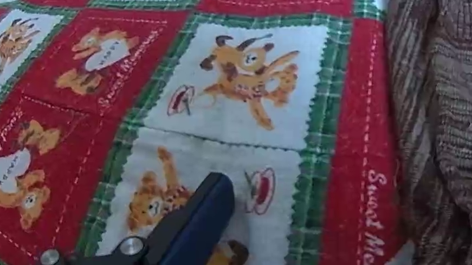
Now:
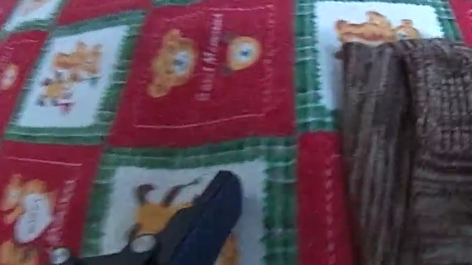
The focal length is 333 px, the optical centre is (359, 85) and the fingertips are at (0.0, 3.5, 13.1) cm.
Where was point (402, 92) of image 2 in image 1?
[432, 3]
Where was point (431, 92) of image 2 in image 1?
[452, 2]
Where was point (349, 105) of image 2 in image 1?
[394, 4]
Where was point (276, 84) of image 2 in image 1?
out of view
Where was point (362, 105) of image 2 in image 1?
[403, 4]
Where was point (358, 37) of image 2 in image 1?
out of view
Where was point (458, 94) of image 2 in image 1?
[471, 11]
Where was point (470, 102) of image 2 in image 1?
out of view
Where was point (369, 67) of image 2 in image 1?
out of view
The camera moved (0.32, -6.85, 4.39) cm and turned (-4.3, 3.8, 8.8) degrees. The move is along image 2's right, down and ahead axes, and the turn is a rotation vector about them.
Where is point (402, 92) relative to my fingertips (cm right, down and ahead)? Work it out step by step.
Same point in image 1: (432, 3)
Lens distortion: small
With the camera's turn undone = (432, 3) rotated by (4.3, -3.8, -8.8) degrees = (395, -32)
Disparity in y = -32 − 92 = -124 px
Pixels from centre = -32 − 85 = -117 px
Depth = (focal length × move down − pixels from centre × move ahead) ÷ disparity = (333 × (-6.85) − (-117) × 4.39) ÷ (-124) = (-2281.05 − (-513.63)) ÷ (-124) = -1767.42 ÷ (-124) = 14.3 cm
Right of the camera = (x − centre x) × depth ÷ focal length = (402 − 359) × 14.3 ÷ 333 = 1.8 cm
Down from the camera = (y − centre y) × depth ÷ focal length = (92 − 85) × 14.3 ÷ 333 = 0.3 cm
Offset = (right, down, depth) − fingertips = (1.8, 0.3, 14.3) − (0.0, 3.5, 13.1) = (1.8, -3.2, 1.2) cm
Between the fingers? no
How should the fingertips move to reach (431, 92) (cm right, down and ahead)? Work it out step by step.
Same point in image 1: (452, 2)
Lens distortion: small
With the camera's turn undone = (452, 2) rotated by (4.3, -3.8, -8.8) degrees = (415, -35)
Disparity in y = -35 − 92 = -127 px
Pixels from centre = -35 − 85 = -120 px
Depth = (focal length × move down − pixels from centre × move ahead) ÷ disparity = (333 × (-6.85) − (-120) × 4.39) ÷ (-127) = (-2281.05 − (-526.8)) ÷ (-127) = -1754.25 ÷ (-127) = 13.8 cm
Right of the camera = (x − centre x) × depth ÷ focal length = (431 − 359) × 13.8 ÷ 333 = 3.0 cm
Down from the camera = (y − centre y) × depth ÷ focal length = (92 − 85) × 13.8 ÷ 333 = 0.3 cm
Offset = (right, down, depth) − fingertips = (3.0, 0.3, 13.8) − (0.0, 3.5, 13.1) = (3.0, -3.2, 0.7) cm
Between the fingers? no
